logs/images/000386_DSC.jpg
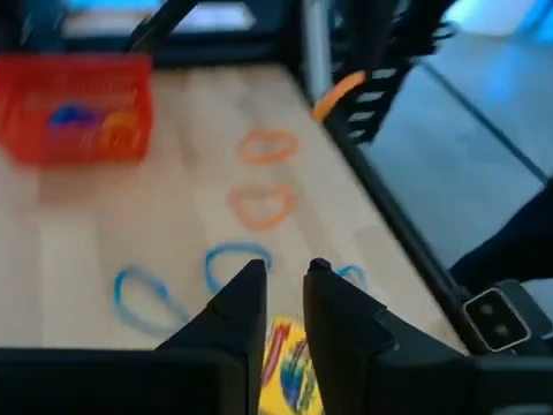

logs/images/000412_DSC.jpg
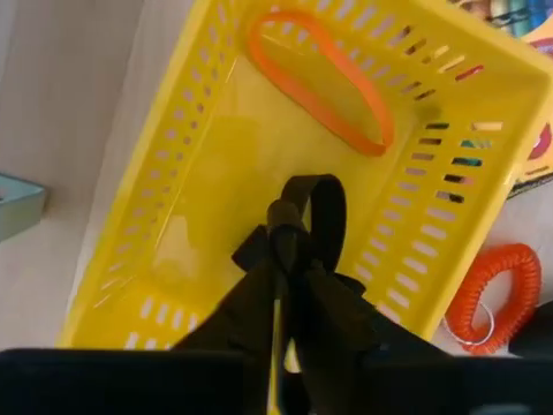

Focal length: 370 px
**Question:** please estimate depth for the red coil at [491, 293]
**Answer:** roughly 19.0 cm

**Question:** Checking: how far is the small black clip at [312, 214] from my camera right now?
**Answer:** roughly 15.1 cm

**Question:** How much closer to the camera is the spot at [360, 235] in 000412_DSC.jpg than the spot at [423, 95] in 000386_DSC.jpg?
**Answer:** 198.3 cm

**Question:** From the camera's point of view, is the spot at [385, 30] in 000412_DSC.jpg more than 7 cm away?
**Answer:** yes

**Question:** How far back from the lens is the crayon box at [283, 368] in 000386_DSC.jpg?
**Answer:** roughly 27.4 cm

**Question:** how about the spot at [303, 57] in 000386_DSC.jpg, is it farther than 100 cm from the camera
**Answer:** no

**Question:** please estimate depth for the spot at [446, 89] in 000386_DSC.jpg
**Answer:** roughly 223.9 cm

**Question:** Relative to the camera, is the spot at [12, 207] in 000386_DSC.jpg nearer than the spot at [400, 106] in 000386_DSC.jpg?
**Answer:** yes

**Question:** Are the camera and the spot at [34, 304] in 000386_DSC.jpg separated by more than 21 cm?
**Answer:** yes

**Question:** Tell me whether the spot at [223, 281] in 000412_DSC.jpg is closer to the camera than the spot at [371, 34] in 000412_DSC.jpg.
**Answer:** no

